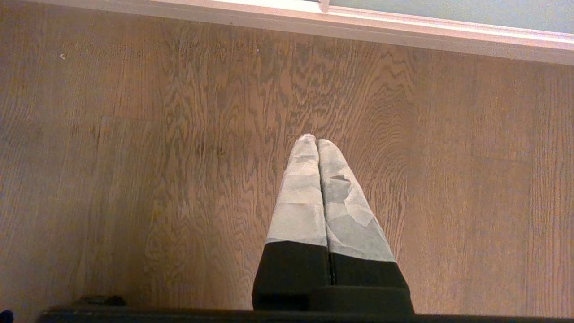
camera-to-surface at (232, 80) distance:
59.0 cm
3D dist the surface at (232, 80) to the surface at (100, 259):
44.5 cm
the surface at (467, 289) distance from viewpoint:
59.1 cm
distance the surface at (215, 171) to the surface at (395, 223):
38.4 cm
